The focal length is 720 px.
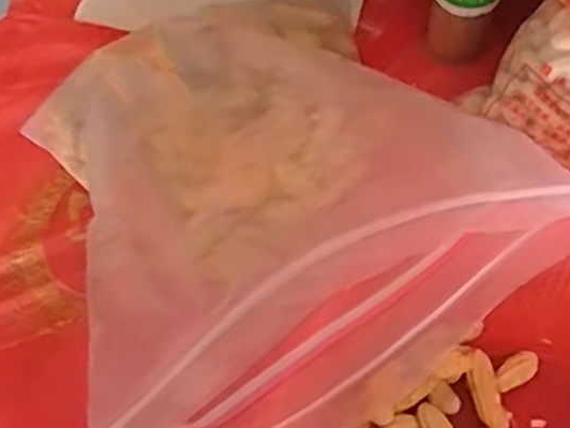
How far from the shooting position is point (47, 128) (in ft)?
1.622

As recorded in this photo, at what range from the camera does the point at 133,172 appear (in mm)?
445

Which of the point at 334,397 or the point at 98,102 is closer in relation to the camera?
the point at 334,397

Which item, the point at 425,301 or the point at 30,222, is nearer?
the point at 425,301

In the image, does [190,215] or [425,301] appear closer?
[425,301]

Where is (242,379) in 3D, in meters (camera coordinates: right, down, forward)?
(-0.018, 0.075, 0.338)

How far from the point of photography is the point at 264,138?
439mm

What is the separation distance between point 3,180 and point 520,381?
351mm

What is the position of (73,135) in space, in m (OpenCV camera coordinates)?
(-0.132, -0.050, 0.476)

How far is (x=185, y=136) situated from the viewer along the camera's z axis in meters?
0.445

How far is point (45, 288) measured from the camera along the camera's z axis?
1.555 ft

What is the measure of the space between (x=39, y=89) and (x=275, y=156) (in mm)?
195

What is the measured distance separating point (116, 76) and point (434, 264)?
0.801ft

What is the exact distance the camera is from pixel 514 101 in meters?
0.425

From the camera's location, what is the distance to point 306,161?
0.430 m

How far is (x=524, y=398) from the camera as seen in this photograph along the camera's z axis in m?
0.418

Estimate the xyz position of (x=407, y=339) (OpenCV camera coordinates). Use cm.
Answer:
(5.6, 5.7, 32.8)

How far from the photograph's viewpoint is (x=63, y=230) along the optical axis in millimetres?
488

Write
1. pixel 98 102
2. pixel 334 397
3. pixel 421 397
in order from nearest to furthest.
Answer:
1. pixel 334 397
2. pixel 421 397
3. pixel 98 102

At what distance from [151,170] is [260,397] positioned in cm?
17.1

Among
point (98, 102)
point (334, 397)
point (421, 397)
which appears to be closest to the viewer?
point (334, 397)

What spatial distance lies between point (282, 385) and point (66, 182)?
0.776 ft

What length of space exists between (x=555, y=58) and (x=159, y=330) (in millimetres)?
267
